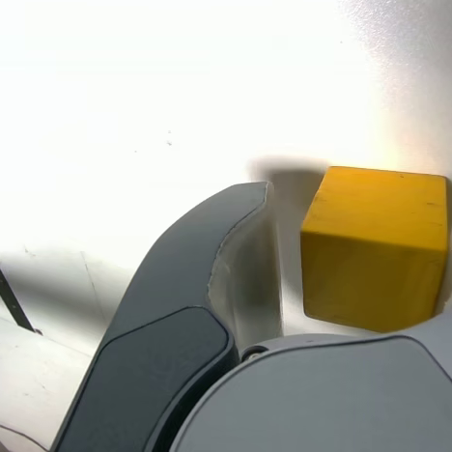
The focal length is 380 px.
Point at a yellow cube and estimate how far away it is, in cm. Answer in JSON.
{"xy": [376, 244], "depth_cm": 10.1}
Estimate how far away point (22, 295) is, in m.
0.303
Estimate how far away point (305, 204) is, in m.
0.154
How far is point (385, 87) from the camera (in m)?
0.117
